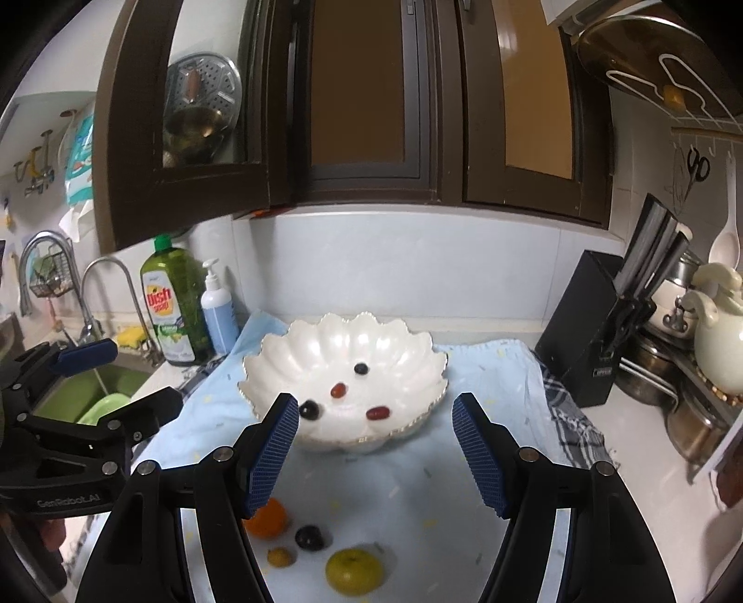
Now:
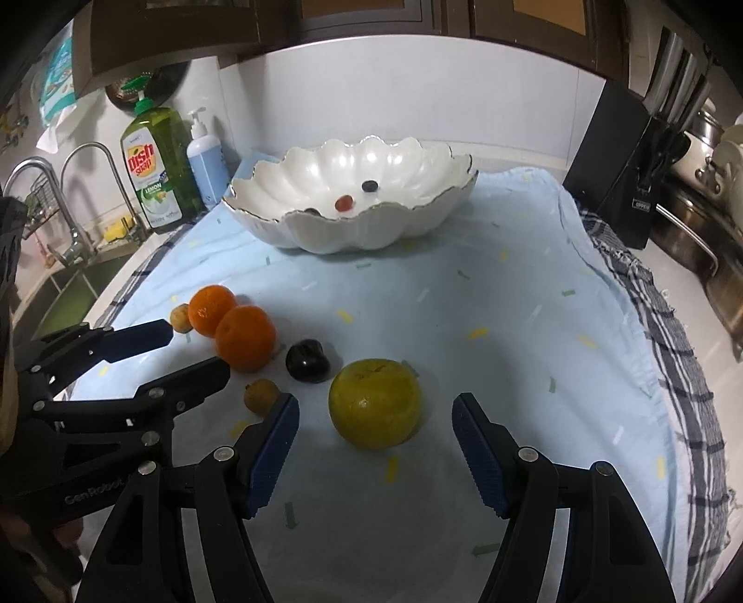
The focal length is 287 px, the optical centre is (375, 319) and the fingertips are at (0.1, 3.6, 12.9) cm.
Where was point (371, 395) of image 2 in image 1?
[351, 573]
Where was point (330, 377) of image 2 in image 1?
[325, 550]
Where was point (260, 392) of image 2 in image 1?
[279, 558]
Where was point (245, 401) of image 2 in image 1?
[269, 560]
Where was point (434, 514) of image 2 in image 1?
out of view
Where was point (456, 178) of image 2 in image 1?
[433, 378]
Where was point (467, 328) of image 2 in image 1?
[425, 518]
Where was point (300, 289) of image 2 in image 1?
[302, 476]
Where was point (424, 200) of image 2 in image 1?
[405, 394]
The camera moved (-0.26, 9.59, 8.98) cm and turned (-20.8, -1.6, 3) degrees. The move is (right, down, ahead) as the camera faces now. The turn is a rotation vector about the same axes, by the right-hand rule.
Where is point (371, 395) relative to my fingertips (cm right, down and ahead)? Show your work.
In image 1: (351, 573)
Lens distortion: too large to triangulate
Depth by eye ≈ 12.6 cm
Right of the camera = (x - centre x) × depth / focal length = (371 - 375) × 12.6 / 287 = -0.2 cm
Down from the camera = (y - centre y) × depth / focal length = (395 - 319) × 12.6 / 287 = 3.3 cm
Offset = (right, down, depth) - fingertips = (-0.2, 3.3, 12.6) - (0.1, 3.6, 12.9) = (-0.3, -0.3, -0.3) cm
Between the fingers? yes
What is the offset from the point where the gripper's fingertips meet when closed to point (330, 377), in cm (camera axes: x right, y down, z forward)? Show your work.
In image 1: (325, 550)
Lens distortion: too large to triangulate
Depth by eye ≈ 18.1 cm
Right of the camera ≈ -2.9 cm
Down from the camera ≈ 3.8 cm
Offset = (right, down, depth) - fingertips = (-2.9, 3.8, 18.1) - (0.1, 3.6, 12.9) = (-3.0, 0.2, 5.2) cm
Between the fingers? no
